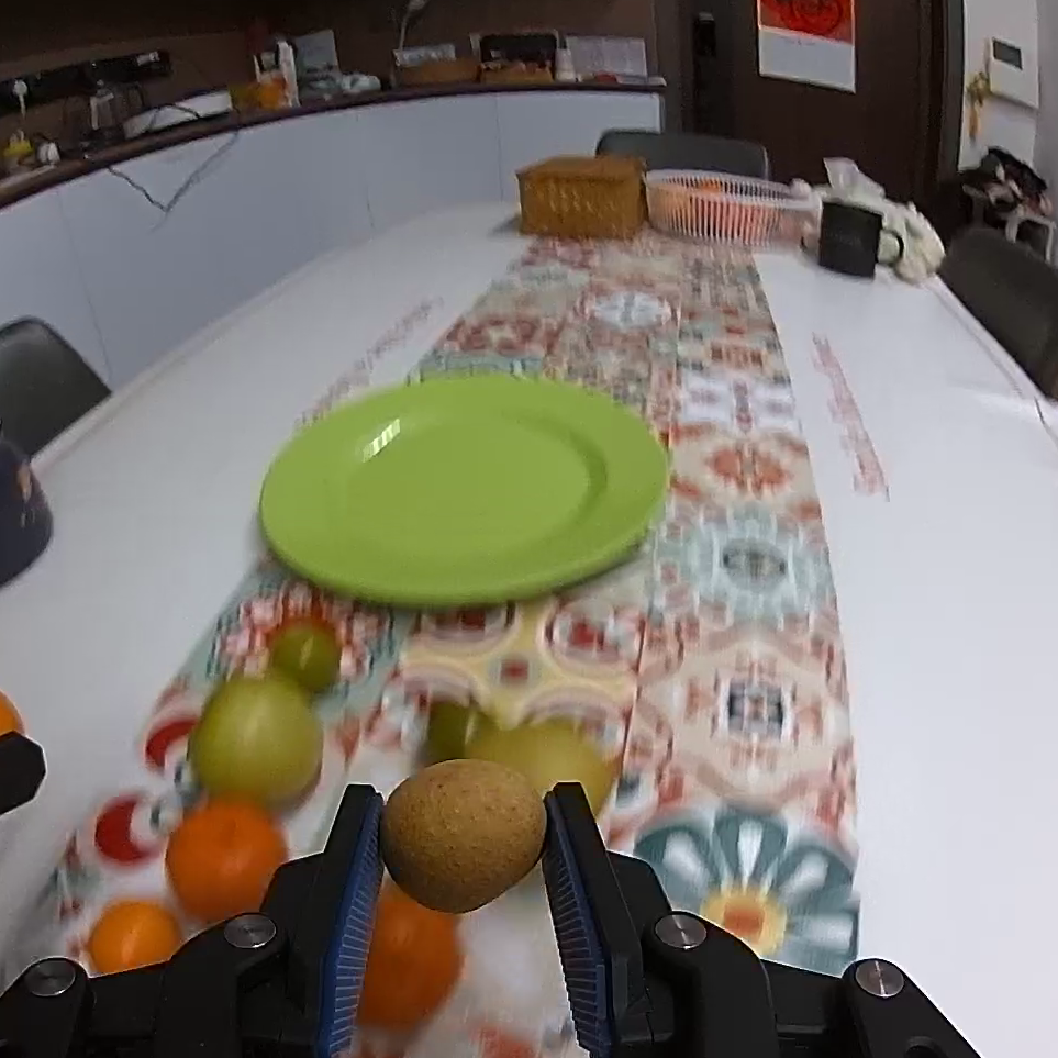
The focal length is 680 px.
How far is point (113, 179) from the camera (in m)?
0.917
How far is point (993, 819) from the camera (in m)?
0.195
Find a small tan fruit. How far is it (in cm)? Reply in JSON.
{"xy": [461, 828], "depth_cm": 10.5}
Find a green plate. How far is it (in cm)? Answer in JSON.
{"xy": [467, 487], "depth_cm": 36.5}
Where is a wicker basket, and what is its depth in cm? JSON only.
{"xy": [565, 195], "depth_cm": 76.0}
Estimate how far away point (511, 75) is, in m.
1.478
